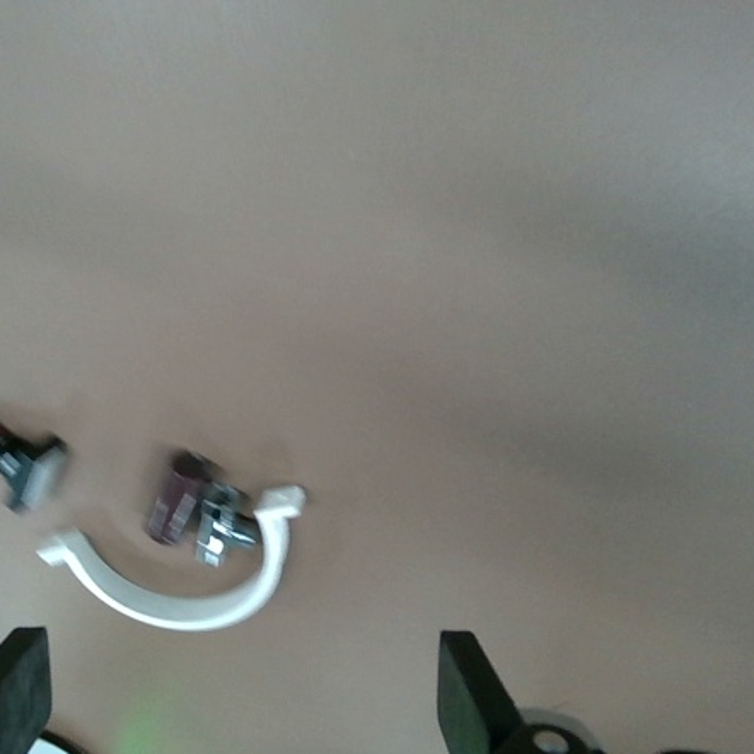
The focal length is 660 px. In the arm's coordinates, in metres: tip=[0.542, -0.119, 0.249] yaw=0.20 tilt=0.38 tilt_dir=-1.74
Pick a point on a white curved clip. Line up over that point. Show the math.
White curved clip: at (69, 550)
Where the gripper would land: (326, 337)
Offset right in the image ≈ -0.186 m
Offset up in the image ≈ -0.164 m
Image right, in the arm's axes = (cos(yaw), sin(yaw)) = (cos(0.20), sin(0.20)) = (0.980, 0.199)
Image up, in the arm's axes = (-sin(yaw), cos(yaw)) = (-0.199, 0.980)
Move = offset right × image right + offset up × image up = -0.186 × (0.980, 0.199) + (-0.164) × (-0.199, 0.980) = (-0.150, -0.198) m
Target = tip + move = (0.542, -0.119) + (-0.150, -0.198) = (0.392, -0.317) m
Length of the move = √((-0.150)² + (-0.198)²) = 0.248 m
Lined up before moving (within 0.02 m)? 0.248 ≥ 0.02, so no
